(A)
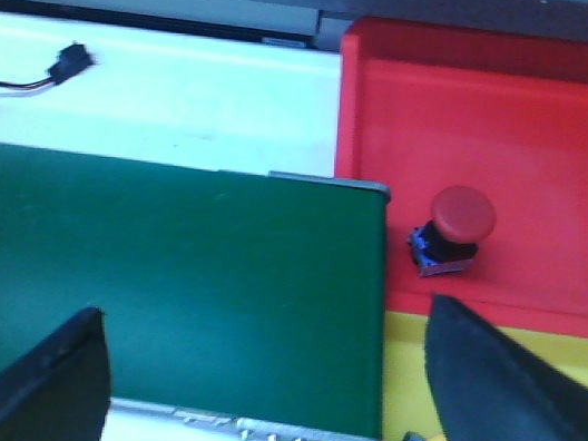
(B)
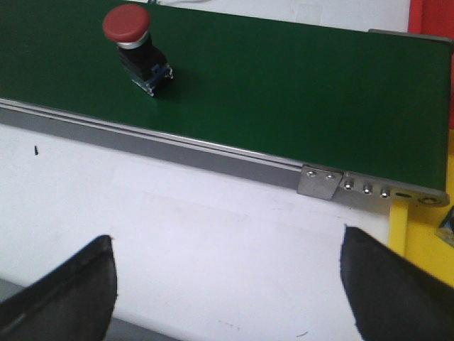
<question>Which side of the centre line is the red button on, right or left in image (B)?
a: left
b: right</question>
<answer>a</answer>
